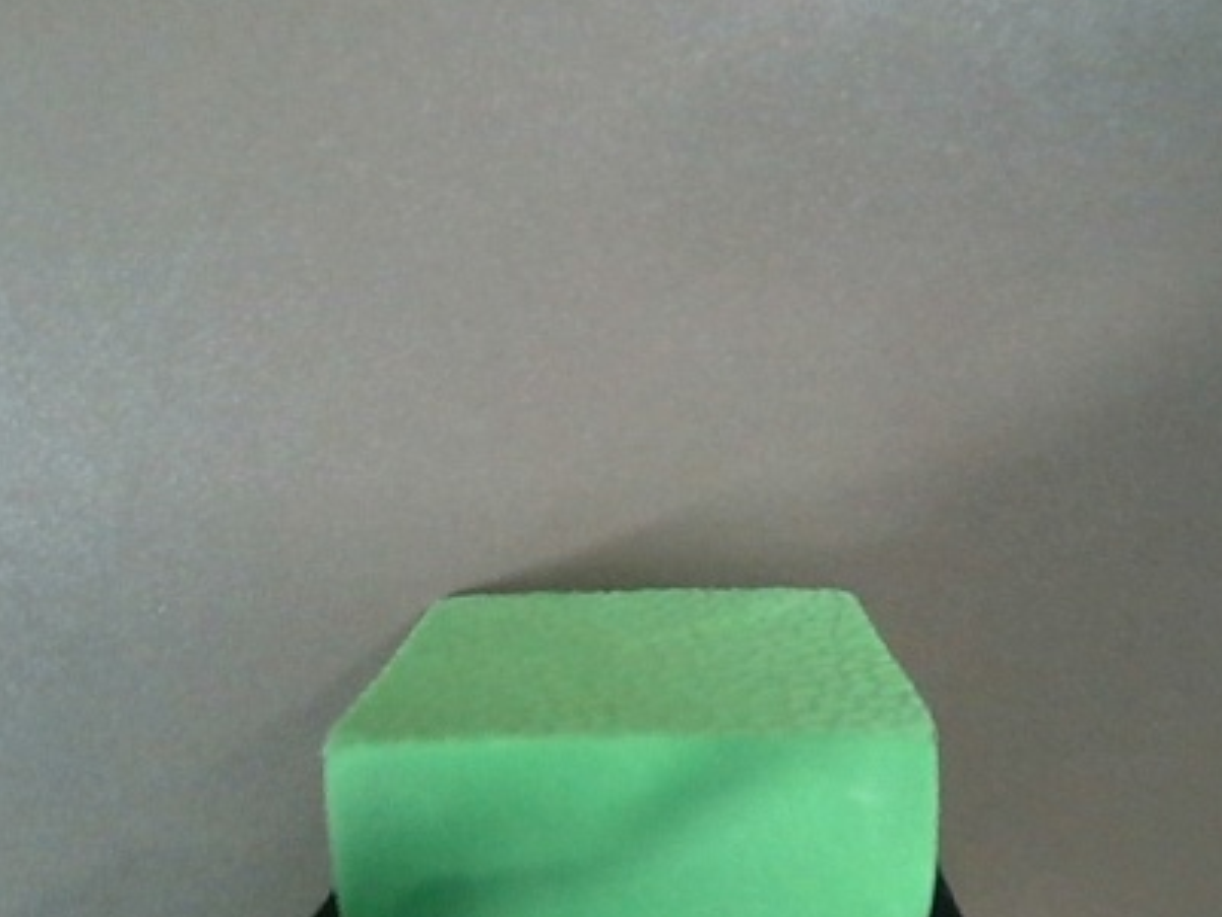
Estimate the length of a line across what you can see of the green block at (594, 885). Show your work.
Actual size ~ 5.9 cm
Endpoints: (336, 885), (930, 885)
Size in pixels = 930 - 336 = 594 px
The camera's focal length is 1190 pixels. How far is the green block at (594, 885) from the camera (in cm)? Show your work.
Depth = focal length * actual size / size in pixels = 1190 * 5.9 / 594 = 11.8 cm
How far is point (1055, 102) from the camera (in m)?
0.17
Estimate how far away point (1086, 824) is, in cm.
18.3
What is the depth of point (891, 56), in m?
0.16
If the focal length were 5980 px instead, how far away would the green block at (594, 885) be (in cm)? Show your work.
Depth = focal length * actual size / size in pixels = 5980 * 5.9 / 594 = 59.4 cm
